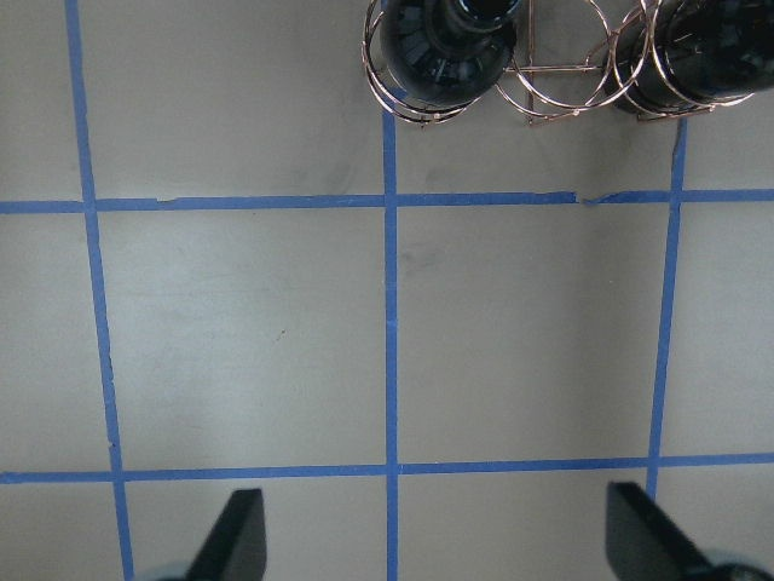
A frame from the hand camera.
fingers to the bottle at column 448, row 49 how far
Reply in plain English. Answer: From the fingertips, the distance to the bottle at column 448, row 49 comes to 202 mm.
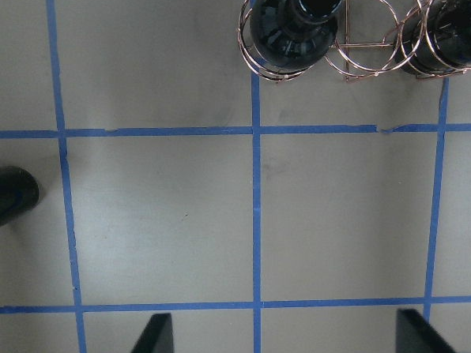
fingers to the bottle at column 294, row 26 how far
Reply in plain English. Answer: From the fingertips, the distance to the bottle at column 294, row 26 comes to 195 mm.
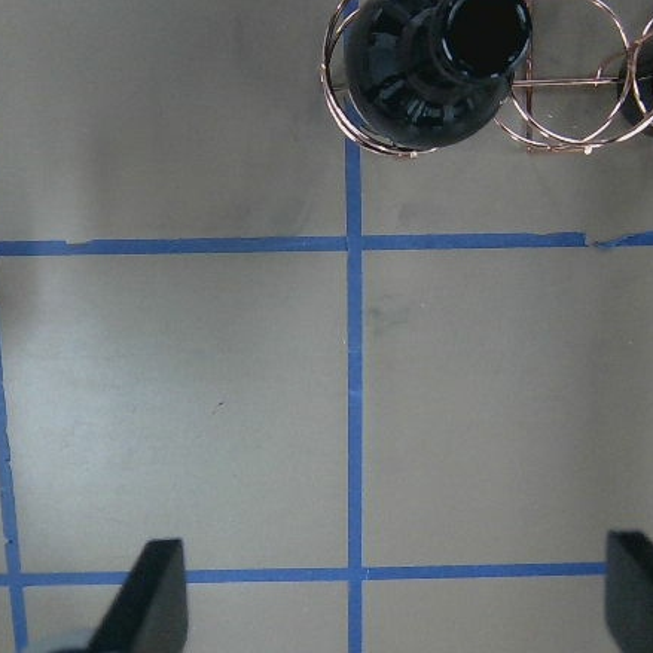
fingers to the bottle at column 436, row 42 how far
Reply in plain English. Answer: From the fingertips, the distance to the bottle at column 436, row 42 comes to 140 mm.
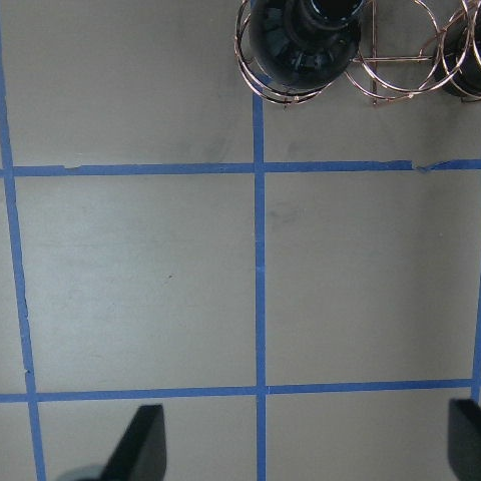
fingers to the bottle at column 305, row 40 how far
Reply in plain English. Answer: From the fingertips, the distance to the bottle at column 305, row 40 comes to 199 mm.
